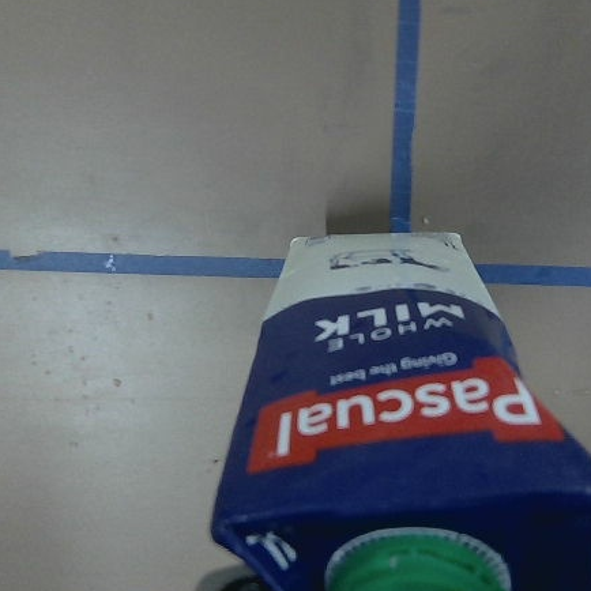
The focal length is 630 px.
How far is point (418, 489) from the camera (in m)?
0.11
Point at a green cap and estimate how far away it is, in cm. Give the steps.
Position in the image: (402, 576)
Edge pixels: (327, 578), (508, 578)
Size in the image = 508 - 327 = 181 px
True size ~ 3.3 cm
Distance = focal length * true size / size in the image = 630 * 3.3 / 181 = 11.5 cm
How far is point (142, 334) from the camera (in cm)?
32.4
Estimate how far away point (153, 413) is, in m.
0.34
